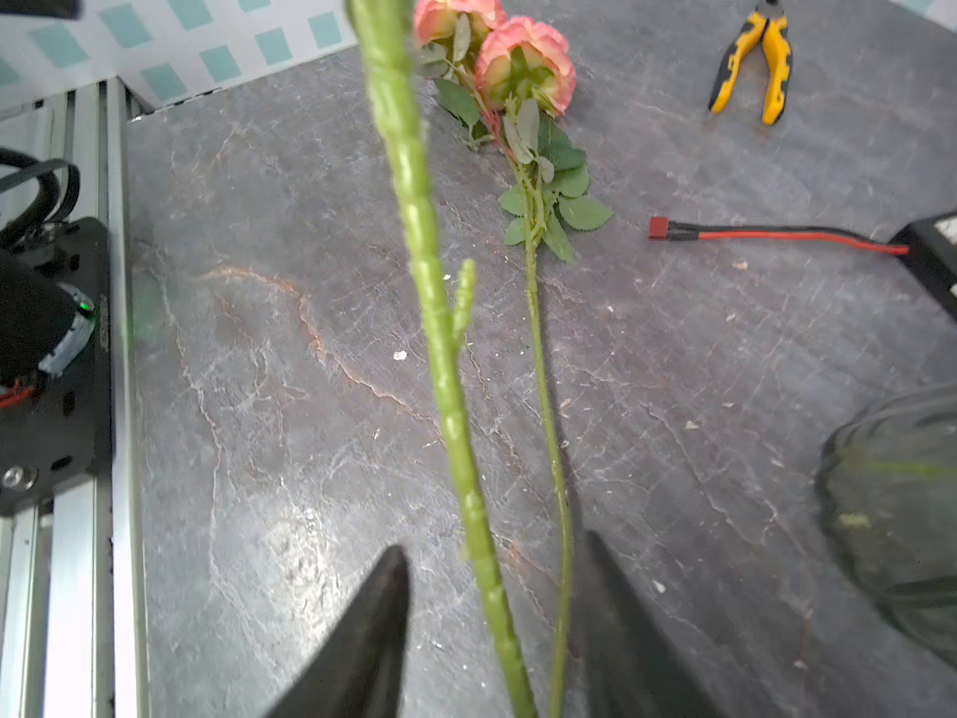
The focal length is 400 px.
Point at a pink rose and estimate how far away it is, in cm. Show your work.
Pixel: (532, 73)
Opposite edges: (478, 58), (574, 71)
Span in the image = √((574 − 478)² + (71 − 58)²) = 97 px
Physical span ≈ 7.4 cm
Distance = focal length × physical span / span in the image = 400 × 7.4 / 97 = 30.5 cm
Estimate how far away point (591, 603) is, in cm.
8.1
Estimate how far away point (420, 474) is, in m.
0.21
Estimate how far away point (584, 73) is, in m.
0.37
